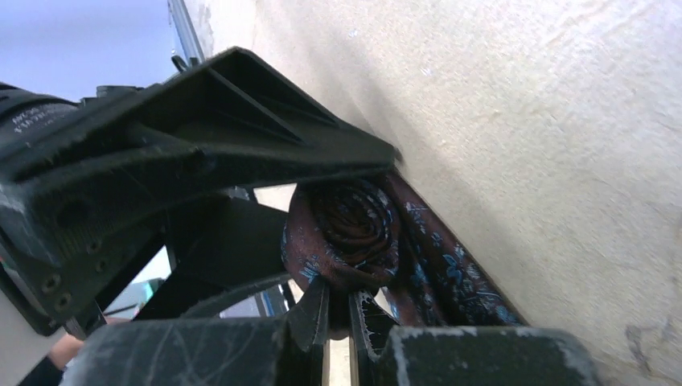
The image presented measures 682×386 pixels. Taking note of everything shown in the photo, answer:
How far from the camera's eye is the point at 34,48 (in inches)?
23.20

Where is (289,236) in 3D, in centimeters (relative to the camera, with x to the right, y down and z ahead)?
(-2.4, 1.6, 14.6)

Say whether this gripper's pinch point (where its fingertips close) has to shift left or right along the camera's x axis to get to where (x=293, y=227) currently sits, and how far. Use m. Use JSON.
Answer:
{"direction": "left", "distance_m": 0.020}

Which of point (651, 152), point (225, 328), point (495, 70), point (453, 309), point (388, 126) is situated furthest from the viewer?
point (388, 126)

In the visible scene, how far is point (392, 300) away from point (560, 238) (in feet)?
0.247

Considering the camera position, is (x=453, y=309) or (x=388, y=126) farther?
(x=388, y=126)

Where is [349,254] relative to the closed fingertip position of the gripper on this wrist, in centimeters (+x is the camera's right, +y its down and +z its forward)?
(0.3, -1.4, -1.1)

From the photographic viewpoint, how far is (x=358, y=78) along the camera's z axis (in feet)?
0.558

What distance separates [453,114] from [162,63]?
764mm

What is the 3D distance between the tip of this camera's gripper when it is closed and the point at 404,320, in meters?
0.031

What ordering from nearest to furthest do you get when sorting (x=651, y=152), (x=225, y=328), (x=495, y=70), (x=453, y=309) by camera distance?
1. (x=225, y=328)
2. (x=651, y=152)
3. (x=495, y=70)
4. (x=453, y=309)

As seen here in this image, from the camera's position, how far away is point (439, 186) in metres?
0.136

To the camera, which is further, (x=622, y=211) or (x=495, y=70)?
(x=495, y=70)

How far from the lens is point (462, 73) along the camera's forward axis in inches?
4.56

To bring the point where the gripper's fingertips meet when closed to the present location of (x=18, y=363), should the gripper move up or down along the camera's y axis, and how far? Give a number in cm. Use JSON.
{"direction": "down", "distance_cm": 1.9}

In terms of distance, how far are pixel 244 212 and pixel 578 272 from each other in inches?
6.03

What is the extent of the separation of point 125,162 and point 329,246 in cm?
7.3

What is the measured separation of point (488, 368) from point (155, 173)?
0.309ft

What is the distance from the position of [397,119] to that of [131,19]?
694 millimetres

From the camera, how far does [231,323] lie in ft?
0.111

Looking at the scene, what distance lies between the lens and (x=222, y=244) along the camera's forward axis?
172mm

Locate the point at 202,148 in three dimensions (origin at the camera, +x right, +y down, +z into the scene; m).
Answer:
(-0.043, -0.015, 0.103)

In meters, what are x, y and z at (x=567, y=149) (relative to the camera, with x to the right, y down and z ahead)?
(0.058, -0.013, 0.091)

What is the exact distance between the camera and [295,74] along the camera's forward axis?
23.3 centimetres

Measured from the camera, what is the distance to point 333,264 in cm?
12.9

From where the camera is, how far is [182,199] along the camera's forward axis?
0.106m

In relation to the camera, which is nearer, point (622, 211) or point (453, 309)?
point (622, 211)
